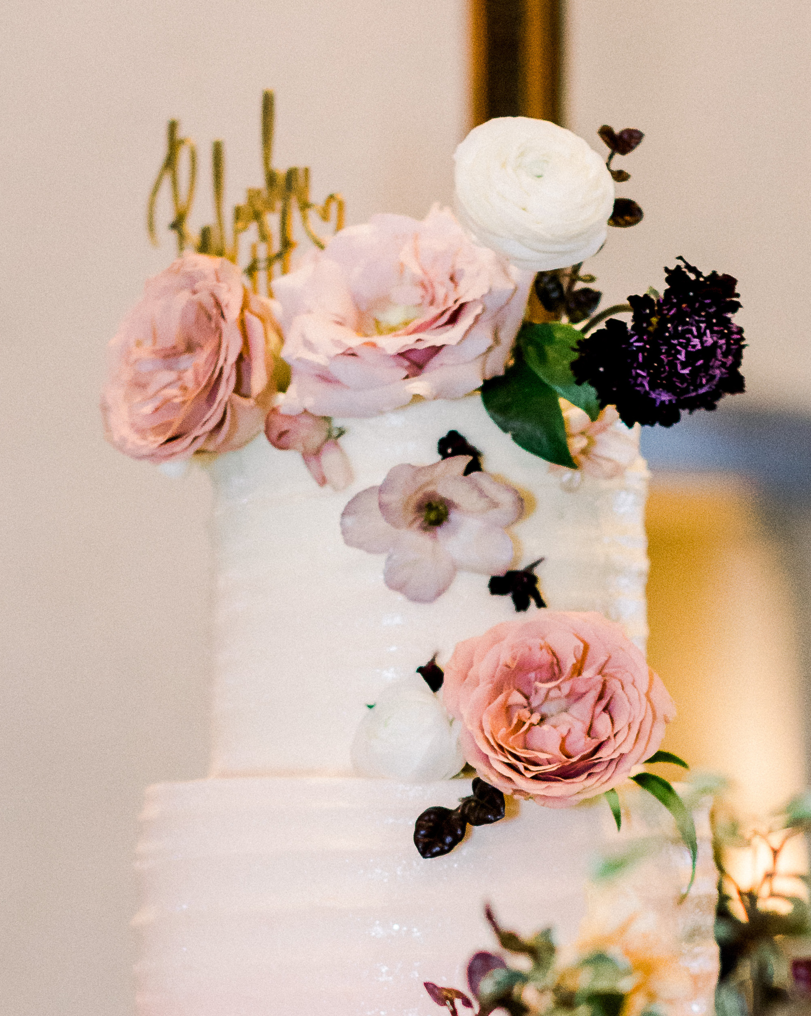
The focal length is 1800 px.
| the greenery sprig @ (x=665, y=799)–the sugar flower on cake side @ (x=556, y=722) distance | 2.4 inches |
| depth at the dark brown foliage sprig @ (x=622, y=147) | 25.6 inches |
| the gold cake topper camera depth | 28.9 inches |
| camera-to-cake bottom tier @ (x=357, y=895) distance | 24.1 inches |
